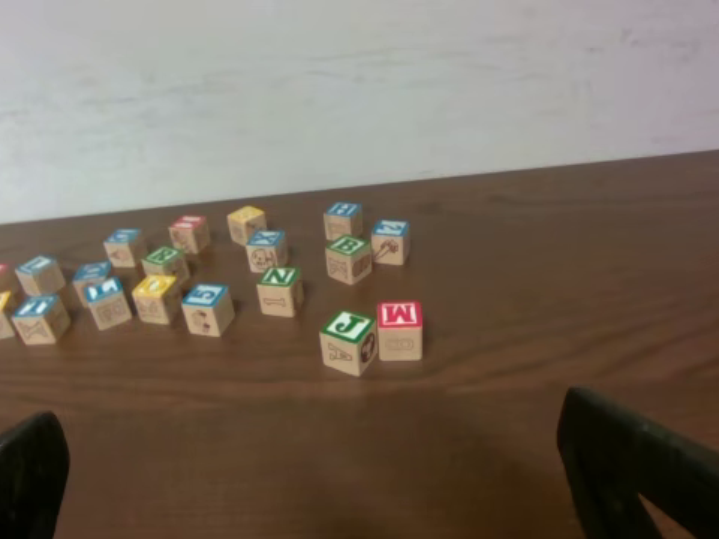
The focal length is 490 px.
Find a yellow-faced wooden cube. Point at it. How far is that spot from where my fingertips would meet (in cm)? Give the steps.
Where the fingertips would meet: pixel (296, 445), depth ≈ 9.5 cm
Yellow-faced wooden cube: pixel (247, 219), depth ≈ 50.3 cm
Forward = object depth − fingertip depth = 50.3 − 9.5 = 40.8 cm
Right of the fingertips ≈ -5.1 cm
Down from the fingertips ≈ -8.4 cm
Straight-line distance = √(forward² + right² + down²) = √(40.8² + (-5.1)² + (-8.4)²) = 42.0 cm
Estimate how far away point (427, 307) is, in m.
0.387
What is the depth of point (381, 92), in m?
0.552
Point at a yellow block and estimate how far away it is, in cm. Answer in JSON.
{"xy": [158, 283], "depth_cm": 41.6}
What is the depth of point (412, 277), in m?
0.425
